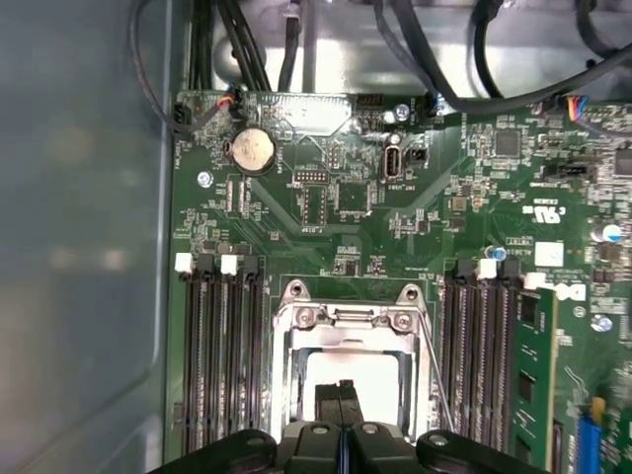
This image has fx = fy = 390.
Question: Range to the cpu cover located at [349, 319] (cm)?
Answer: Maybe 18.4 cm.

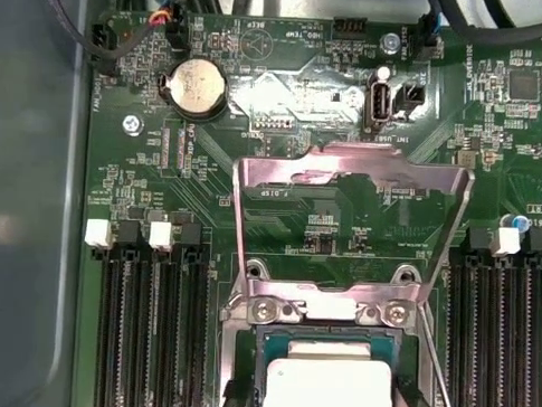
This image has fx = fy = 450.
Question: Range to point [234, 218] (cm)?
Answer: Maybe 16.3 cm.

